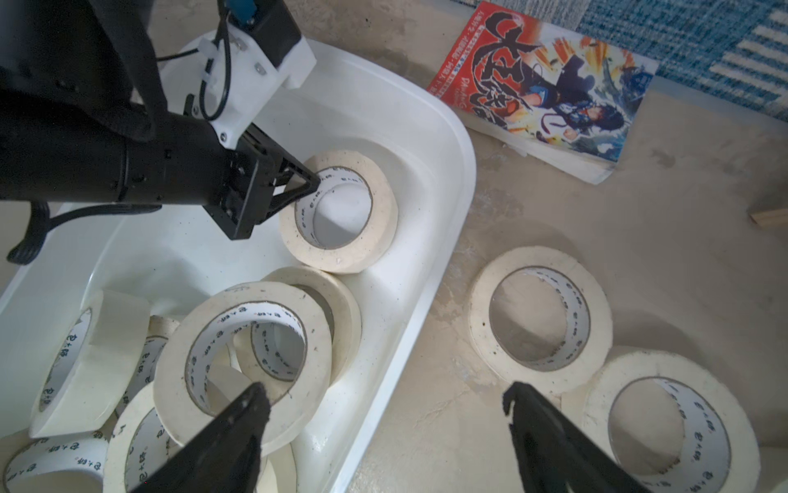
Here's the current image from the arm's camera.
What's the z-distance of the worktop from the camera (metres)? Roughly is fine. 0.29 m
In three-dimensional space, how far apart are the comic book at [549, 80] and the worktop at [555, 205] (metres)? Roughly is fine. 0.13 m
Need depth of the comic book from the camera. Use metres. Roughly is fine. 0.30 m
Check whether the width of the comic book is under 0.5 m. yes
